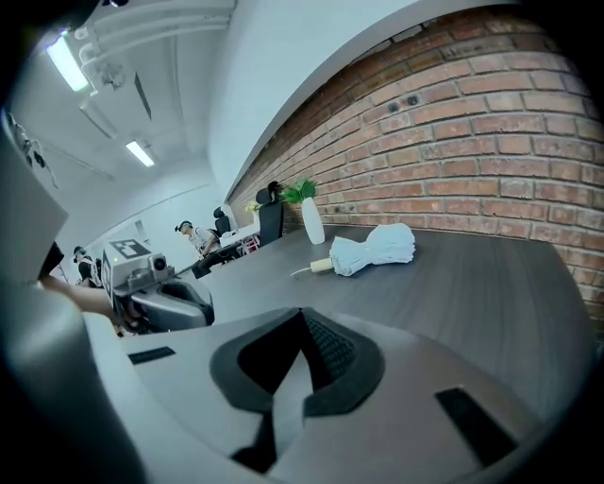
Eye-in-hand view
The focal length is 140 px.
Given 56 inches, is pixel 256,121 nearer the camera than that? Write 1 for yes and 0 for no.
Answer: 1
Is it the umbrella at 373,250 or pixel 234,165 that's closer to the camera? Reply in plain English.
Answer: Weighing the umbrella at 373,250 against pixel 234,165 for camera distance, the nearer is the umbrella at 373,250.
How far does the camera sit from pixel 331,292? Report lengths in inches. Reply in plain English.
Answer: In this image, the depth of pixel 331,292 is roughly 13.2 inches.
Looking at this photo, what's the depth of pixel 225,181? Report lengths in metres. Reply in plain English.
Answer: The distance between the lens and pixel 225,181 is 2.328 metres.
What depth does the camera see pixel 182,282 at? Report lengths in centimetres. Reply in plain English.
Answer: The depth of pixel 182,282 is 17.0 centimetres.
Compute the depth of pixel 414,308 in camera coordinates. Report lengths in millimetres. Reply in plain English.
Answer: The depth of pixel 414,308 is 209 millimetres.
